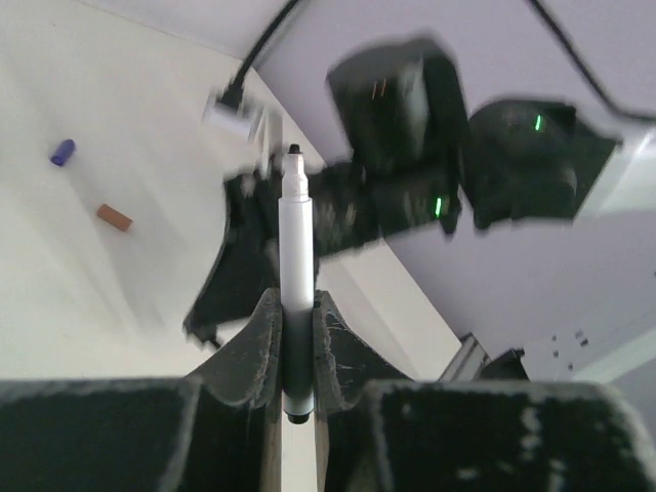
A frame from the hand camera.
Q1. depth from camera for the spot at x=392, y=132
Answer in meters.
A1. Estimated at 0.239 m.

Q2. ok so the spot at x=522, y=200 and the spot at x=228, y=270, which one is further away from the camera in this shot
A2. My answer is the spot at x=228, y=270.

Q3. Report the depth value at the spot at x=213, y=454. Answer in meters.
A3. I'd estimate 0.031 m.

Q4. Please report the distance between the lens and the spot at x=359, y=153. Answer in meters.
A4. Looks like 0.257 m.

